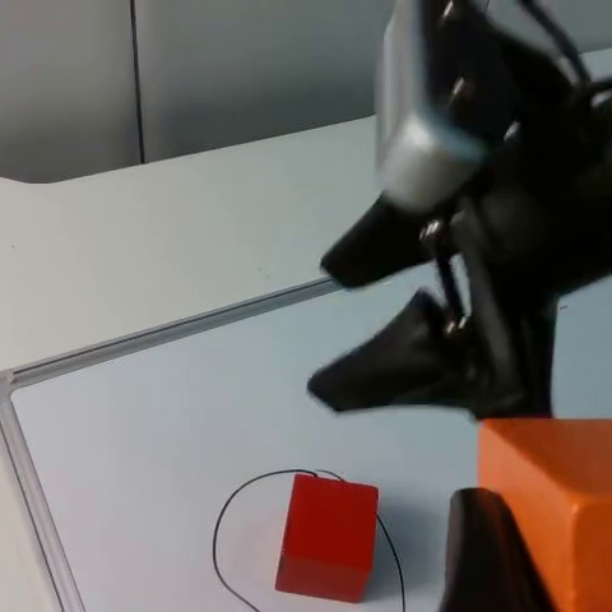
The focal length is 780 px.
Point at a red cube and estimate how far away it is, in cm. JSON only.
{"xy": [329, 536], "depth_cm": 42.3}
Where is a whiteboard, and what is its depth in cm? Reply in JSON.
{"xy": [142, 439], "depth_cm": 50.8}
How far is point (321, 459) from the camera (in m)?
0.518
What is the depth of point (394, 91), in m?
0.219
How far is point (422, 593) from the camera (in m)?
0.467
